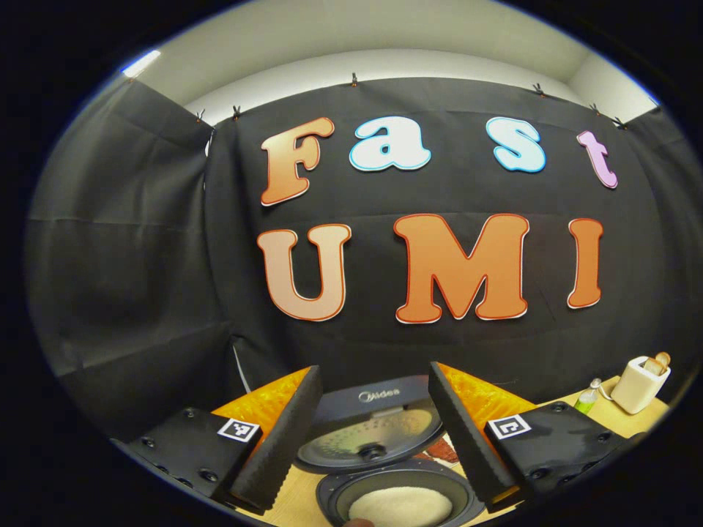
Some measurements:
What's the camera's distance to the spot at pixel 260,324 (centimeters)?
80.2cm.
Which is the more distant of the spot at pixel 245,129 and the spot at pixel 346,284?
The spot at pixel 245,129.
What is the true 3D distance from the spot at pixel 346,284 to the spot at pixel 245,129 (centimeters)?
83.3cm.
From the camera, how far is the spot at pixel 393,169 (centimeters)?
59.5cm.
